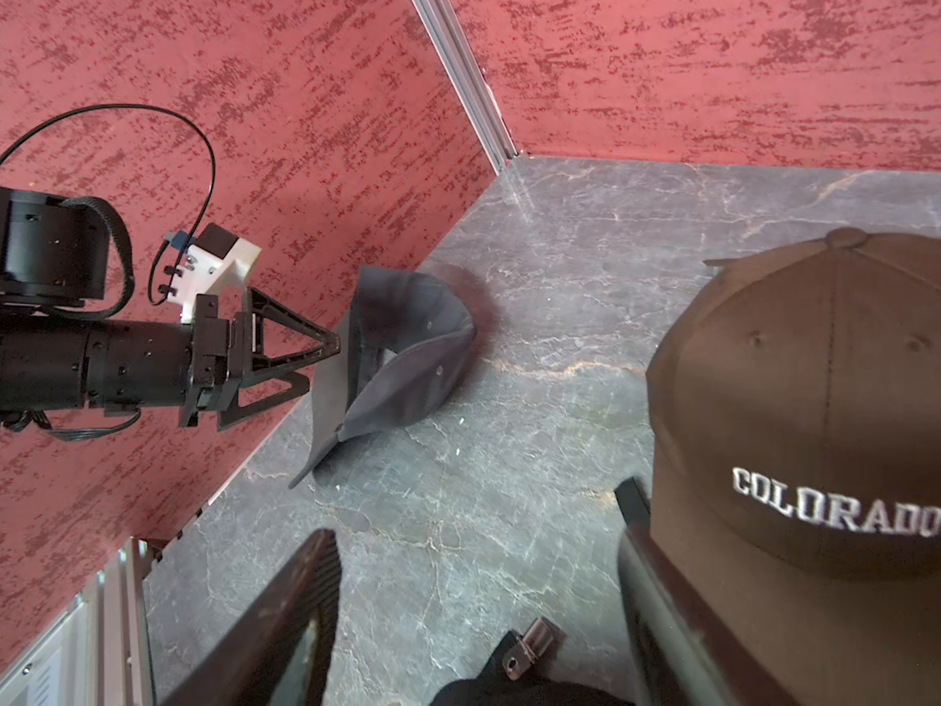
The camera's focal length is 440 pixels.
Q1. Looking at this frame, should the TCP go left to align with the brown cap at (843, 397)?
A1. Nope.

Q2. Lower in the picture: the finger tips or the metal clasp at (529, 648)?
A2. The metal clasp at (529, 648).

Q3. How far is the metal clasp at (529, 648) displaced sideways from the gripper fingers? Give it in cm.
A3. Right 2.8 centimetres.

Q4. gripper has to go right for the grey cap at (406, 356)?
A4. Nope.

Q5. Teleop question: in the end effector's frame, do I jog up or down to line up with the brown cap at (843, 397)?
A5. Down.

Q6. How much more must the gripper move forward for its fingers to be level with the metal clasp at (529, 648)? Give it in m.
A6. 0.098 metres.

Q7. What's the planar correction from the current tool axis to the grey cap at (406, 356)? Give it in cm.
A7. Left 6.9 centimetres; down 12.5 centimetres.

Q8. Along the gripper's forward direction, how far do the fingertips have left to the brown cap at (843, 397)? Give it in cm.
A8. 9.0 centimetres.

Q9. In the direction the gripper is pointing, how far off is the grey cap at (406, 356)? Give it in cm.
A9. 26.9 centimetres.

